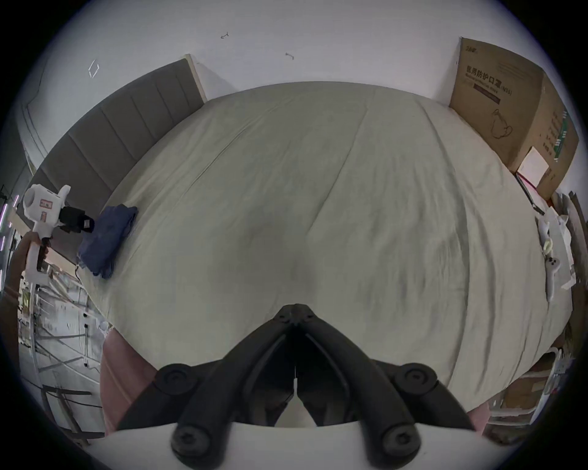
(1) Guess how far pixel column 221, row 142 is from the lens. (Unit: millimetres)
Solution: 372
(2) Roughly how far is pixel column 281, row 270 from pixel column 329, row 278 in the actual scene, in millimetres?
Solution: 52
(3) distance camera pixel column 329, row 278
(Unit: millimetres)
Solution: 176
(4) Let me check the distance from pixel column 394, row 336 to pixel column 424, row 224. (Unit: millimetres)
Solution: 149
